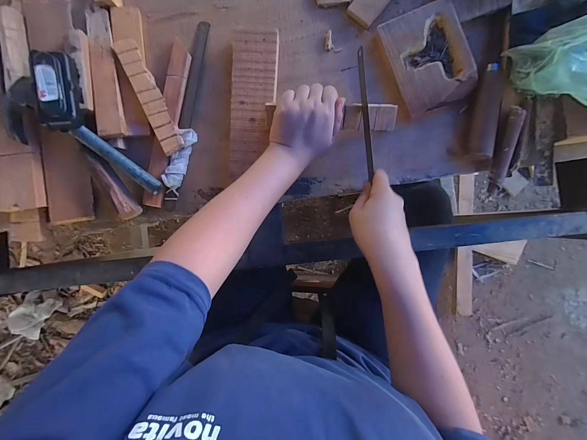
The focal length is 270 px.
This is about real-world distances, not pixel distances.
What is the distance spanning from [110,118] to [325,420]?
18.51 inches

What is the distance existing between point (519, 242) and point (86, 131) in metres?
1.324

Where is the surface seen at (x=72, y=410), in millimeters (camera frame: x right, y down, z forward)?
(-132, 114, 166)

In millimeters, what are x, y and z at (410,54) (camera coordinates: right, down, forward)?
(172, -244, 398)

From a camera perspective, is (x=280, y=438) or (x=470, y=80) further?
(x=470, y=80)

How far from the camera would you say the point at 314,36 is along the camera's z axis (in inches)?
16.68

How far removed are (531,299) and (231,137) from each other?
50.45 inches

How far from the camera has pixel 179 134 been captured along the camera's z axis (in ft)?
1.378

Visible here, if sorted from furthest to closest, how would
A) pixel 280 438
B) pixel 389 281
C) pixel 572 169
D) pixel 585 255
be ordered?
pixel 585 255 > pixel 572 169 > pixel 389 281 > pixel 280 438

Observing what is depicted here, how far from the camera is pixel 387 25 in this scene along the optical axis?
394mm

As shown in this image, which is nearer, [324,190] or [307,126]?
[307,126]

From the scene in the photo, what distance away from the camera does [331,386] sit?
0.237 meters

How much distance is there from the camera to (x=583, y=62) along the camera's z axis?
30.2 cm

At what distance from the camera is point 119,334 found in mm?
207

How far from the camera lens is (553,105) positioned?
378 millimetres

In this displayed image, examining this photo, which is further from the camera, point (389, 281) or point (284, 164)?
point (284, 164)

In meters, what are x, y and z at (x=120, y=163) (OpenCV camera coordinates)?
(-0.252, -0.083, 0.398)

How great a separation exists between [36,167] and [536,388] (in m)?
1.660

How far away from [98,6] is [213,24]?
0.597ft

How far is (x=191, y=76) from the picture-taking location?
435 mm

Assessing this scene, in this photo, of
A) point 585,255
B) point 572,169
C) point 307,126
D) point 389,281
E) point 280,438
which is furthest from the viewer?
point 585,255

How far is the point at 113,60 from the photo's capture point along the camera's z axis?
41.7 centimetres

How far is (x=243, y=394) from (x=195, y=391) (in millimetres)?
34
